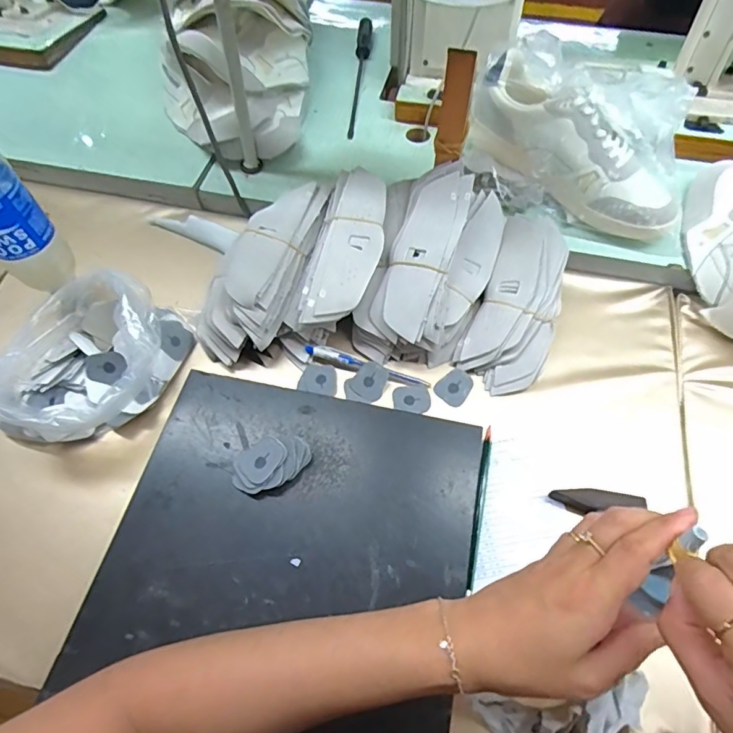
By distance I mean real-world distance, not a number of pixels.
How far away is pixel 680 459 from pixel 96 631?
0.544 metres

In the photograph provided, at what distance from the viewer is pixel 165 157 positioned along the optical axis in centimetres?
118.5

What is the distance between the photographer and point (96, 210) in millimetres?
650

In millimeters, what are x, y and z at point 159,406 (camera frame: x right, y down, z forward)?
(-213, 42, 509)

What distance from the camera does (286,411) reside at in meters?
0.486

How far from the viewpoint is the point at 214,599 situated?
1.321 feet

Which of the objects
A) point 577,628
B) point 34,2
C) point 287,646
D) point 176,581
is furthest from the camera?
point 34,2

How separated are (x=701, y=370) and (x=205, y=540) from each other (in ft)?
1.740

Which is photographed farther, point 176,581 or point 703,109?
point 703,109

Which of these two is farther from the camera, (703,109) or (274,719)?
(703,109)

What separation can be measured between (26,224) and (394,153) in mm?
443

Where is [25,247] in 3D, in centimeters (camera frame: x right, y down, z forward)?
(-33.3, -11.6, 48.3)

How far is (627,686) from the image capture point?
14.50 inches

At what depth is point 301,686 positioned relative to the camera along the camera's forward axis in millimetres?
279

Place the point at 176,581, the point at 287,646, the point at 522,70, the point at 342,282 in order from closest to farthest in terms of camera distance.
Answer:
the point at 287,646 < the point at 176,581 < the point at 342,282 < the point at 522,70

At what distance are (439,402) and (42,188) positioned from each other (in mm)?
583

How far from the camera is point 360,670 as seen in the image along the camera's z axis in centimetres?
28.0

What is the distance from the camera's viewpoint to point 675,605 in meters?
0.241

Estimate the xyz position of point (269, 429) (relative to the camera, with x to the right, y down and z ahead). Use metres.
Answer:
(-0.093, 0.061, 0.476)

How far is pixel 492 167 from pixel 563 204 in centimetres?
9.7

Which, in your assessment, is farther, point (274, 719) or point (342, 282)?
point (342, 282)

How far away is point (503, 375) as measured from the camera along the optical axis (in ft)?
1.687

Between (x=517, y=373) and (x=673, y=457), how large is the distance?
16.9cm
